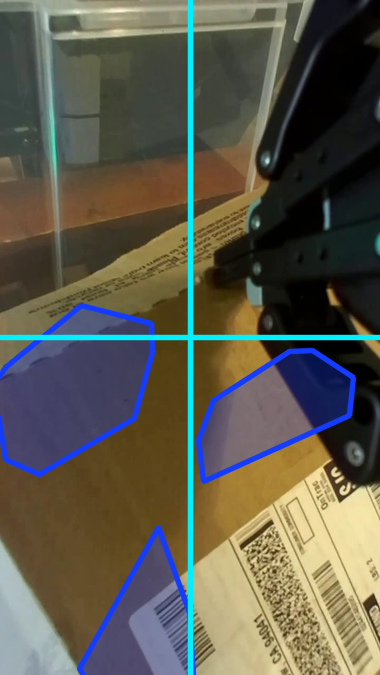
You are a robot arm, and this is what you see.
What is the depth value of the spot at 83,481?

133 mm

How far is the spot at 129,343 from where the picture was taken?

144 mm

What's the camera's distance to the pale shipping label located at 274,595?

158 mm

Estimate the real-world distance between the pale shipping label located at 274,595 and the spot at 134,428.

92 mm

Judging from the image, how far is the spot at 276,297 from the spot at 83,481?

90 mm

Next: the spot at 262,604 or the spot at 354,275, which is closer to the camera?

the spot at 354,275

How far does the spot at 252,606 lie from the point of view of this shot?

154 mm

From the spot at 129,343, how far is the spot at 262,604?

118 mm

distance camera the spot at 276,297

126 mm

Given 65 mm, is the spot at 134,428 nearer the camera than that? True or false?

false

